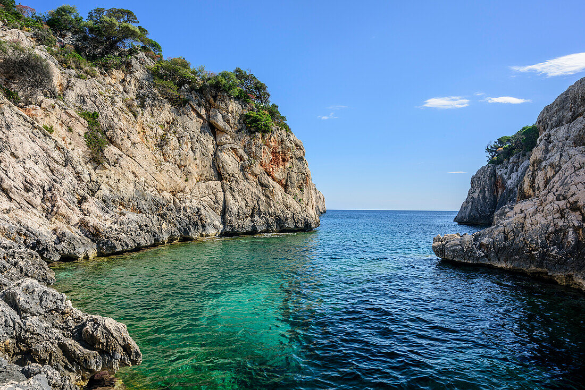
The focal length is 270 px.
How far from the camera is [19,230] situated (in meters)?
19.7

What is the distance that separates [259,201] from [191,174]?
1199 centimetres

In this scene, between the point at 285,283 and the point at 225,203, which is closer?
the point at 285,283

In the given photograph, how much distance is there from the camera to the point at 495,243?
23031 millimetres

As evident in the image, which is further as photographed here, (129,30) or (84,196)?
(129,30)

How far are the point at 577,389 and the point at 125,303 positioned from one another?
744 inches

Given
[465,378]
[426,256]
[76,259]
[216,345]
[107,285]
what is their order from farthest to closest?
[426,256] → [76,259] → [107,285] → [216,345] → [465,378]

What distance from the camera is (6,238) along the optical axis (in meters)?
18.4

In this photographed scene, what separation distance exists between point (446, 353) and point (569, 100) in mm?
26528

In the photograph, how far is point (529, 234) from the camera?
2042cm

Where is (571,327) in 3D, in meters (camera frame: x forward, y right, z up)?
(12.62, 12.85, -6.11)

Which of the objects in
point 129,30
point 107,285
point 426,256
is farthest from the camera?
point 129,30

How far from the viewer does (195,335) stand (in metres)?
11.6

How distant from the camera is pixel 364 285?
770 inches

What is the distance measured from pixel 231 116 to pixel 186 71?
9746 millimetres

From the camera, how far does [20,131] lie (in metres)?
24.1

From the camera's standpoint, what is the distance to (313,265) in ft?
84.1

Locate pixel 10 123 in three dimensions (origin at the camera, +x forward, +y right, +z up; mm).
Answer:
(23672, -24372, 6225)

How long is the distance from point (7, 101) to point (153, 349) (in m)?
29.0

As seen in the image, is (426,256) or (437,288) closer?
(437,288)

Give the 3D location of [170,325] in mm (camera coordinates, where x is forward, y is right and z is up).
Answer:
(12391, -5519, -5904)

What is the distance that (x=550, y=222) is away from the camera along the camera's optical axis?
766 inches

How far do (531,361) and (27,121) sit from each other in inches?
1533
